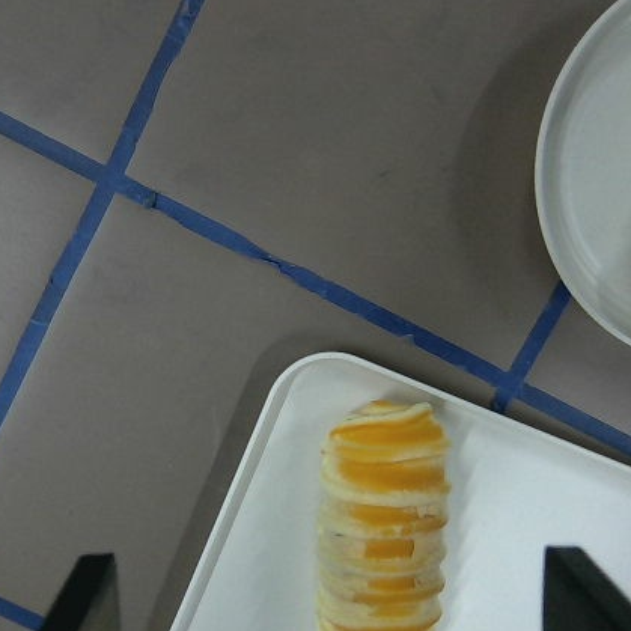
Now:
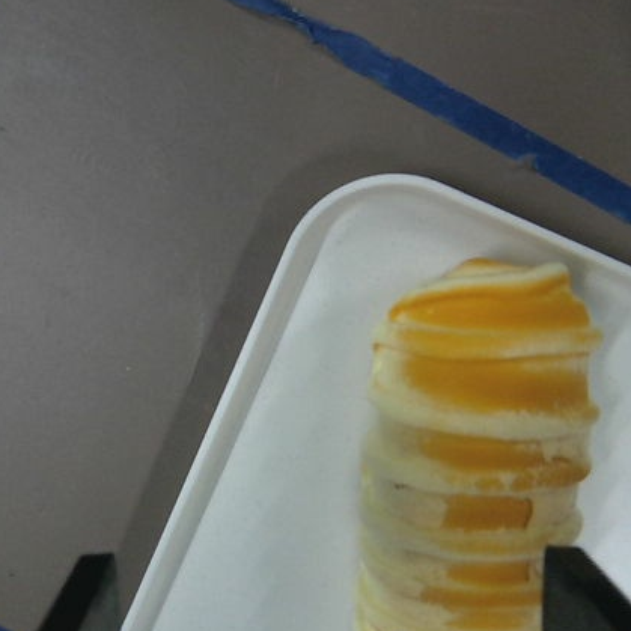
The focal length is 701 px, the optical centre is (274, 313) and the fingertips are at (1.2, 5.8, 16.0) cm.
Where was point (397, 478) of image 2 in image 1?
[337, 530]
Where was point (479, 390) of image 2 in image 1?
[381, 479]
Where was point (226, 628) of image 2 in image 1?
[235, 629]
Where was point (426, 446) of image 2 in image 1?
[352, 511]
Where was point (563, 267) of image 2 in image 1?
[428, 405]
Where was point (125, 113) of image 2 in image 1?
[169, 314]
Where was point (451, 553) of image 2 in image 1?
[369, 573]
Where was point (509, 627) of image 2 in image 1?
[405, 614]
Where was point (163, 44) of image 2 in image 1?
[192, 275]
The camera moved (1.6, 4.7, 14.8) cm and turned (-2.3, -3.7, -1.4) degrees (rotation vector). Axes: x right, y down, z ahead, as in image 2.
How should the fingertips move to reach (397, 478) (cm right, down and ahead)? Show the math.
Same point in image 1: (337, 530)
Lens distortion: small
Without the rotation = (337, 530) rotated by (2.3, 3.7, 1.4) degrees = (377, 503)
Disparity in y = 503 - 478 = 25 px
Pixels from centre = 503 - 313 = 190 px
Depth = (focal length * move down - pixels from centre * move ahead) / disparity = (701 * 4.7 - 190 * 14.8) / 25 = (3294.7 - 2812) / 25 = 482.7 / 25 = 19.3 cm
Right of the camera = (x - centre x) * depth / focal length = (397 - 274) * 19.3 / 701 = 3.4 cm
Down from the camera = (y - centre y) * depth / focal length = (478 - 313) * 19.3 / 701 = 4.5 cm
Offset = (right, down, depth) - fingertips = (3.4, 4.5, 19.3) - (1.2, 5.8, 16.0) = (2.2, -1.3, 3.3) cm
Between the fingers? no
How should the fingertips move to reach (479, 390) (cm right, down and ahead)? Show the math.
Same point in image 1: (381, 479)
Lens distortion: small
Without the rotation = (381, 479) rotated by (2.3, 3.7, 1.4) degrees = (423, 454)
Disparity in y = 454 - 390 = 64 px
Pixels from centre = 454 - 313 = 141 px
Depth = (focal length * move down - pixels from centre * move ahead) / disparity = (701 * 4.7 - 141 * 14.8) / 64 = (3294.7 - 2086.8) / 64 = 1207.9 / 64 = 18.9 cm
Right of the camera = (x - centre x) * depth / focal length = (479 - 274) * 18.9 / 701 = 5.5 cm
Down from the camera = (y - centre y) * depth / focal length = (390 - 313) * 18.9 / 701 = 2.1 cm
Offset = (right, down, depth) - fingertips = (5.5, 2.1, 18.9) - (1.2, 5.8, 16.0) = (4.3, -3.7, 2.9) cm
Between the fingers? no
